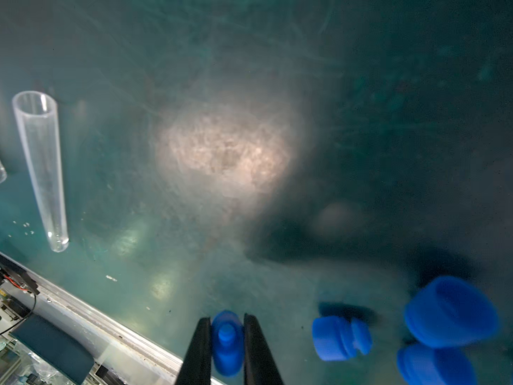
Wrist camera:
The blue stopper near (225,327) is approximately 0.011 m in width.
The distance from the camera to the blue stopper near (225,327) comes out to 0.088 m.
